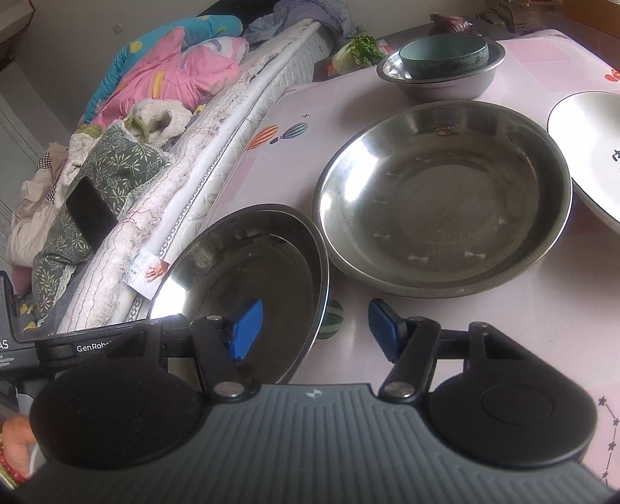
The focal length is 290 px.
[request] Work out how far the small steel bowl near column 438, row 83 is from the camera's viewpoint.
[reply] The small steel bowl near column 438, row 83 sits 24.8 centimetres from the camera.
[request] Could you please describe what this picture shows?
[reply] The picture shows a gripper in front of a table holding several shiny metal bowls or basins, with a bed piled with clothes and fabrics beside it.
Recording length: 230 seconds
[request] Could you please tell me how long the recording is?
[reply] 230 seconds
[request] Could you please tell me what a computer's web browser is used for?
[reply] A web browser is used to find and view pages on the internet.
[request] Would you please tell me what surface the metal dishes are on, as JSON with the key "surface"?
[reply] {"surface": "table with a pale pink patterned covering"}
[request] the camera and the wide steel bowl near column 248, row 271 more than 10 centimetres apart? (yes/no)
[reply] yes
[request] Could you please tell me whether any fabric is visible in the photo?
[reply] Yes, there is fabric in the photo.
